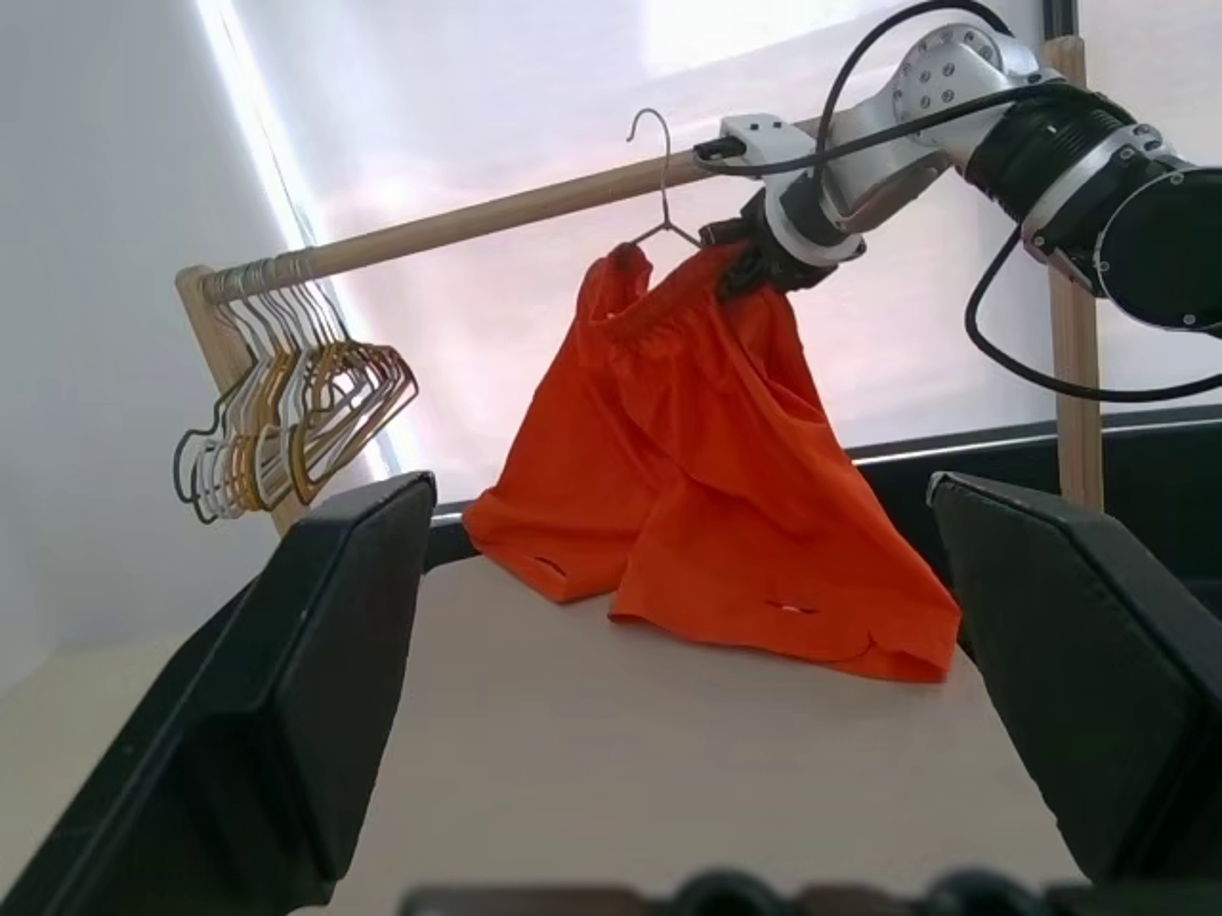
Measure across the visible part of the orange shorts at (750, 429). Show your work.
Real size ≈ 25.1 cm
Endpoints: (693, 640), (787, 298)
Size in pixels = √((787 - 693)² + (640 - 298)²) = 355 px
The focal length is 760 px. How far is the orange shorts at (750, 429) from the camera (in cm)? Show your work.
Distance from the camera = focal length × real size / size in pixels = 760 × 25.1 / 355 = 53.7 cm
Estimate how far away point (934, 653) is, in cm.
42.4
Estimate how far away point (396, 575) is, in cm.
8.8
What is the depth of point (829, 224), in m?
0.458
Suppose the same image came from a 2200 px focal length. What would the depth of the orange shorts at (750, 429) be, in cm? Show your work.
Distance from the camera = focal length × real size / size in pixels = 2200 × 25.1 / 355 = 155.5 cm
